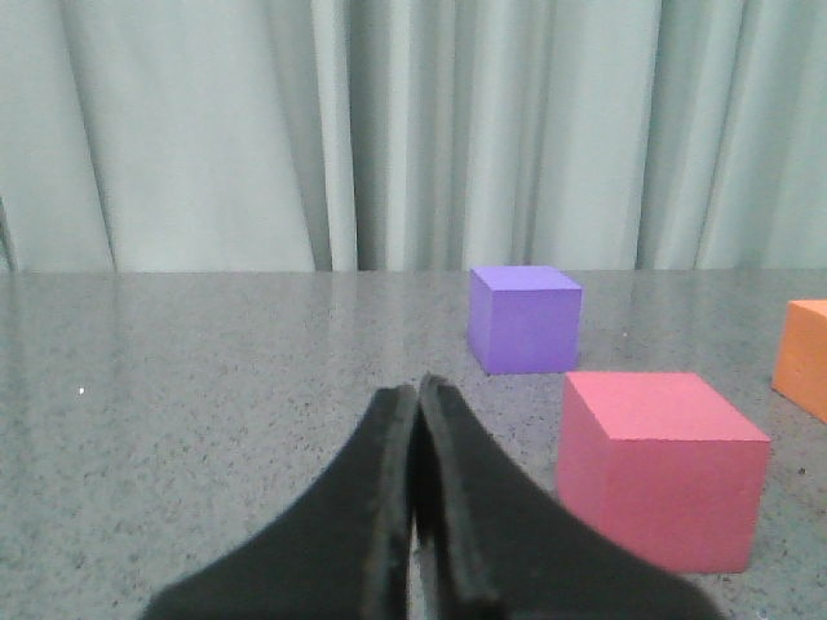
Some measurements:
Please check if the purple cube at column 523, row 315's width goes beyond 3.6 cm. Yes
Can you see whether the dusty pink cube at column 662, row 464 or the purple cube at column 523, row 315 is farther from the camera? purple cube
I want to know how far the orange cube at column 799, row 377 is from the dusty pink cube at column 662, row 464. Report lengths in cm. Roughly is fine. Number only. 21
